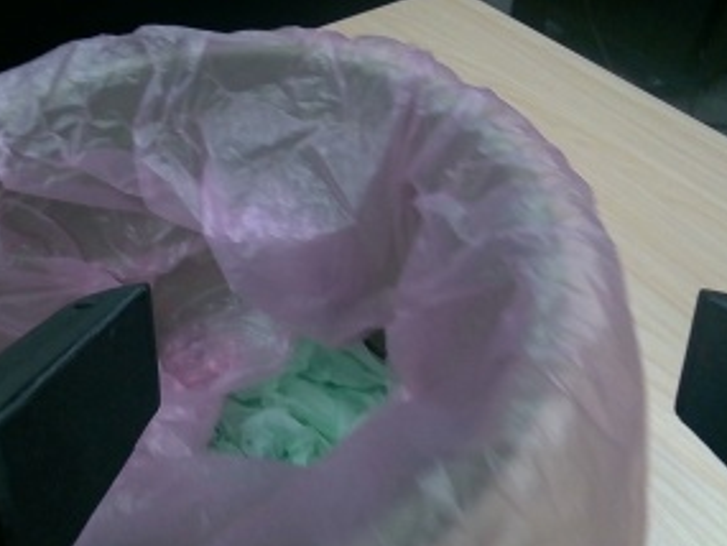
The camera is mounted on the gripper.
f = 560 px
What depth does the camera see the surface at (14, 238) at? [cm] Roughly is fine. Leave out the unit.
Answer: 21
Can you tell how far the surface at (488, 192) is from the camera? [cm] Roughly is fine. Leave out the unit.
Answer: 17
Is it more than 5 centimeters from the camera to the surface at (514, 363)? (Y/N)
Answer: Y
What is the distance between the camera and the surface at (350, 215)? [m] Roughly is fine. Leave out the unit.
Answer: 0.22
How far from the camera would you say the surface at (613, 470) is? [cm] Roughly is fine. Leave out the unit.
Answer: 12
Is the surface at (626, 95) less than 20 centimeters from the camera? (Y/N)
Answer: N
